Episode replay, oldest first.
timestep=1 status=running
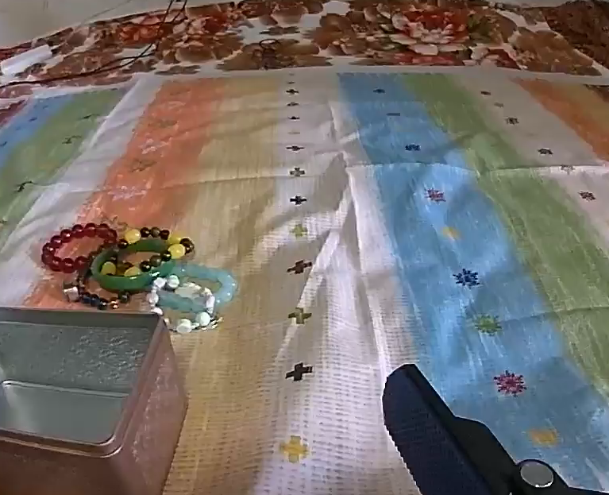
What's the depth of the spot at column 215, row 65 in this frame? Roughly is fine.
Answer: 0.93 metres
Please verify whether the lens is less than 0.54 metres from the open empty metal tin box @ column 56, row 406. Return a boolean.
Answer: true
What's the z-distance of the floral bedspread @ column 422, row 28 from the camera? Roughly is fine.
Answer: 0.99 metres
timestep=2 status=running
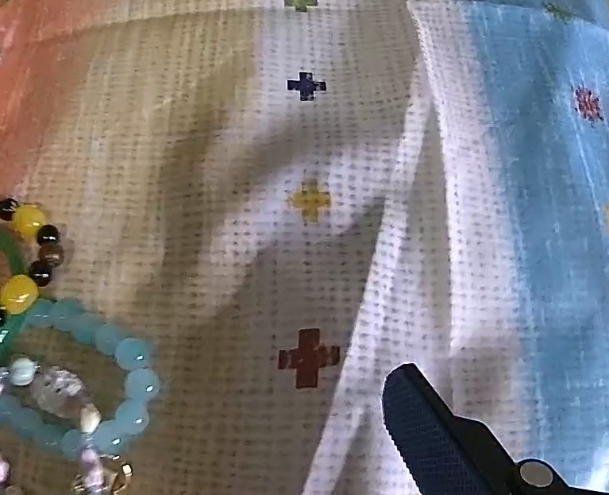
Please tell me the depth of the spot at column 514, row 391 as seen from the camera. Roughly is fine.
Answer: 0.16 metres
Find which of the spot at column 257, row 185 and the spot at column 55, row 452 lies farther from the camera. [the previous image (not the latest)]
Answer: the spot at column 257, row 185
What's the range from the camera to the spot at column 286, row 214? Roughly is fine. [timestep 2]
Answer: 0.18 metres
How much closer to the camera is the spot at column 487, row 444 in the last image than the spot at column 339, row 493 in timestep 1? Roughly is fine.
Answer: 0.14 metres
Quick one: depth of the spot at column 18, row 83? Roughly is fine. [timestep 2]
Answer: 0.21 metres
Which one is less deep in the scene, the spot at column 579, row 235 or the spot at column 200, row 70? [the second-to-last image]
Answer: the spot at column 579, row 235
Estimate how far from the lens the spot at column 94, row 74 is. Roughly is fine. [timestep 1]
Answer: 0.94 metres
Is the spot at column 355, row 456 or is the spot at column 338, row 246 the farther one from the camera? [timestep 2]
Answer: the spot at column 338, row 246
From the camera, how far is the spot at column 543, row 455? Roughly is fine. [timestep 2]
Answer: 0.15 metres
